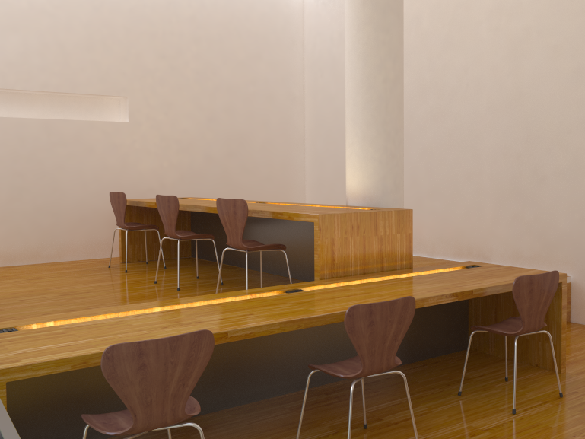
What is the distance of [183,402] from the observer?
2.31 m

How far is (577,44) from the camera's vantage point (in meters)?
5.20

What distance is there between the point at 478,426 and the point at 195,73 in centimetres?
530

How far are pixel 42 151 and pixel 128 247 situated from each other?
48.1 inches

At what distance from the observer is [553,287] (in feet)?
11.6

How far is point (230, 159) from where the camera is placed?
7.71 meters

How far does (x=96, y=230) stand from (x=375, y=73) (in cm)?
354

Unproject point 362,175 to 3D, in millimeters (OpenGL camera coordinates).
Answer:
(499, 315, -4784)

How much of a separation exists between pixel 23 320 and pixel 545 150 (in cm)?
425

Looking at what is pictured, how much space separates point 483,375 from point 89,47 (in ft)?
16.2

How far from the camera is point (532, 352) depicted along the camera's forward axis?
13.7 ft

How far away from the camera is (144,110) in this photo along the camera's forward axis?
710 cm

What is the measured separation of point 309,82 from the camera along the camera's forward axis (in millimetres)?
8158

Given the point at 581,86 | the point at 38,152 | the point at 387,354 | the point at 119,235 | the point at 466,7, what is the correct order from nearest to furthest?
1. the point at 387,354
2. the point at 581,86
3. the point at 466,7
4. the point at 38,152
5. the point at 119,235

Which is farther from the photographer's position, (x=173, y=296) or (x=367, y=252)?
(x=173, y=296)

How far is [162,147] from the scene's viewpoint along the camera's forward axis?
23.7ft

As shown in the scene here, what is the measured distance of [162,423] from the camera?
7.49ft

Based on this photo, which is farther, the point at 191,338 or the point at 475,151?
the point at 475,151

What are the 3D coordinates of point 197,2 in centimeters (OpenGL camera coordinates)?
(-103, 237, -737)

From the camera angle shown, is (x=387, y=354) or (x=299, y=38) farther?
(x=299, y=38)

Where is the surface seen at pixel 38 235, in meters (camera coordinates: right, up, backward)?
(-2.42, -0.15, -6.57)

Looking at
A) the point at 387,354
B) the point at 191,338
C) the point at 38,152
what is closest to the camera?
the point at 191,338

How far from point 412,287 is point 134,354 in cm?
184
